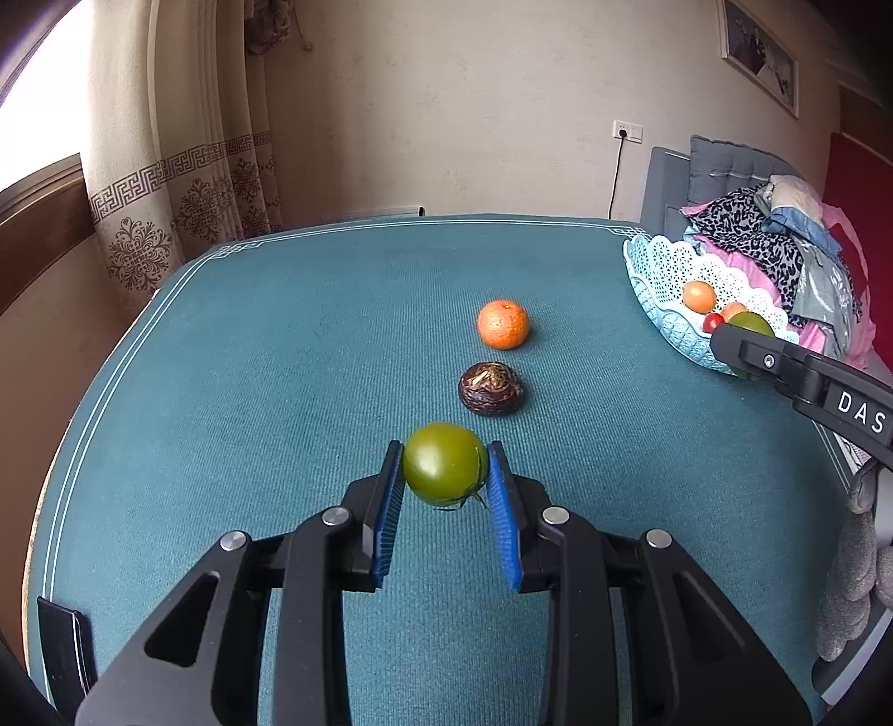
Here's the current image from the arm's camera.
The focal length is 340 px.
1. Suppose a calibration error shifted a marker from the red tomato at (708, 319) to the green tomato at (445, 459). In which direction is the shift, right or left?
Left
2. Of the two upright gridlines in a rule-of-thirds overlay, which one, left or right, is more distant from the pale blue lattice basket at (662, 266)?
Left
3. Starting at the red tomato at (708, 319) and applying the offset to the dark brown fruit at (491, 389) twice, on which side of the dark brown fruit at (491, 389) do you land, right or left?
Left
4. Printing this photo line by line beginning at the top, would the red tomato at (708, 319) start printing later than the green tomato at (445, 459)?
No
